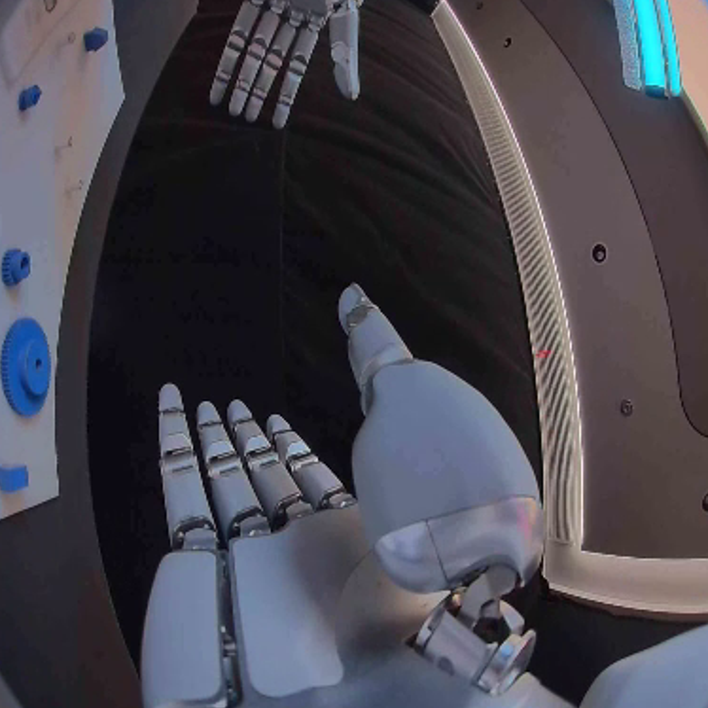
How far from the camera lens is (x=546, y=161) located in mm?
1063

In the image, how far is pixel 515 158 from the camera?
1.16 m

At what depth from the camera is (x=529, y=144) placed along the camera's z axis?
1132mm

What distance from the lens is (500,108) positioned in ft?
4.03
